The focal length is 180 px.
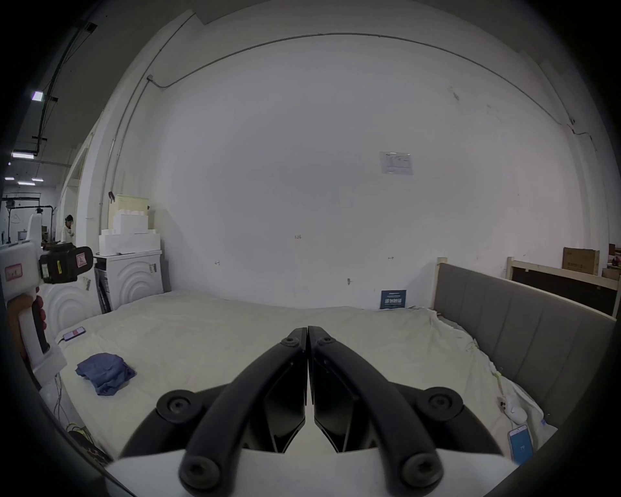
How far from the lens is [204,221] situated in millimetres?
1316

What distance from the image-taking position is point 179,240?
1370 mm

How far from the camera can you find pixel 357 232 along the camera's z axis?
1150 mm

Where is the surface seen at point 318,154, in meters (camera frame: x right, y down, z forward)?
(0.049, -0.647, 1.153)

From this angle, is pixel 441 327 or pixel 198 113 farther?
pixel 198 113

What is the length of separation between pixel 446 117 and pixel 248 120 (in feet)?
5.34

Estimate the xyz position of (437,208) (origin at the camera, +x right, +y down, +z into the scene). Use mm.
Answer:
(871, -277, 1055)

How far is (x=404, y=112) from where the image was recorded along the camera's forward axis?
3.365 ft

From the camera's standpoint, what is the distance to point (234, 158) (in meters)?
1.25

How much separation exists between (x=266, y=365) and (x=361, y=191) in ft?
3.93

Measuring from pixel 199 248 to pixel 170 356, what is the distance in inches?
39.71

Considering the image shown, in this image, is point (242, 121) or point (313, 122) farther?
point (242, 121)

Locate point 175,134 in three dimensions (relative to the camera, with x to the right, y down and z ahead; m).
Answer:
(-1.429, -1.205, 1.341)

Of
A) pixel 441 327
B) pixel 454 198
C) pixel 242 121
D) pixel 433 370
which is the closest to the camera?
pixel 433 370

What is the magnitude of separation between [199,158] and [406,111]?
1.74 metres

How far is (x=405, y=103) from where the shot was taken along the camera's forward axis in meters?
1.01

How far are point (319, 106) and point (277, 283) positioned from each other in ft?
4.43

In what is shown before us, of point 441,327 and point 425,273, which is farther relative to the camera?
point 425,273

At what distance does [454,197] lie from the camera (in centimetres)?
102.4

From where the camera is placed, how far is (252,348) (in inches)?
26.02

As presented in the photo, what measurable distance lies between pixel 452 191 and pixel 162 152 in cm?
272.8

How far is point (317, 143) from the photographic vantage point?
114.8 centimetres

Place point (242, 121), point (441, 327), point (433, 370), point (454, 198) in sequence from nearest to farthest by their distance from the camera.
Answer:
1. point (433, 370)
2. point (441, 327)
3. point (454, 198)
4. point (242, 121)
